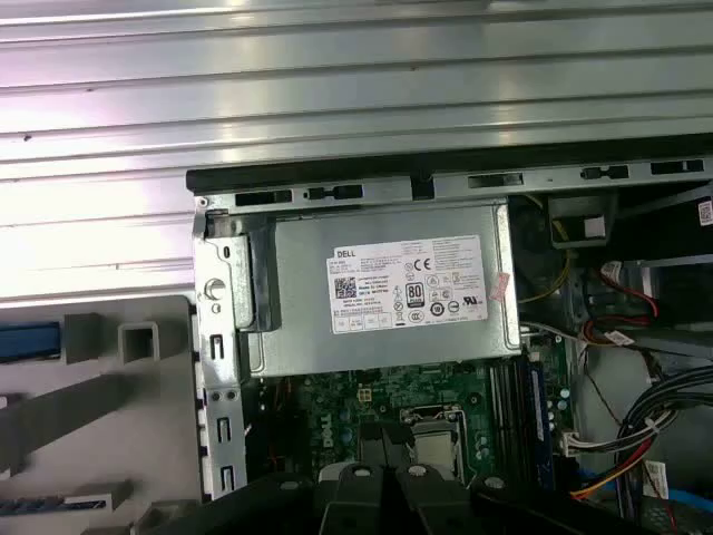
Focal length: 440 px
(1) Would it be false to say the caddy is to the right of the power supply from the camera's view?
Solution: yes
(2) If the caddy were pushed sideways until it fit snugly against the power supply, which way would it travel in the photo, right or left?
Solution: right
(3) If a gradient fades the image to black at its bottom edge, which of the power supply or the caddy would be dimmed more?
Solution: the caddy
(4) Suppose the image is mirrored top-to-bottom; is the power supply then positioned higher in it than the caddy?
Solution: no
